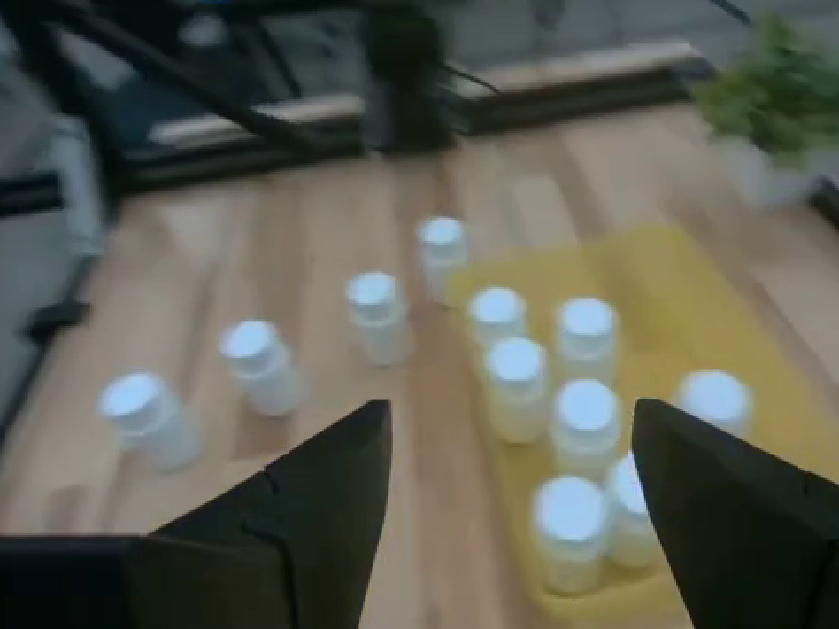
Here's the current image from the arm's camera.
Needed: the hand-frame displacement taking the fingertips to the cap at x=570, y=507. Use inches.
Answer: 1.8 inches right, 5.3 inches down and 5.7 inches forward
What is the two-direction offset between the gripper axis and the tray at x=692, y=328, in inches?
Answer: 6.8 inches right and 4.3 inches down
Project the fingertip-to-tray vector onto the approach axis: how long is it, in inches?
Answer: 12.9 inches
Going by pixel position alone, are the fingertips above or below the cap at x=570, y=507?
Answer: above
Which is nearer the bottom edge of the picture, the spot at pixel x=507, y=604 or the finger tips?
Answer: the spot at pixel x=507, y=604
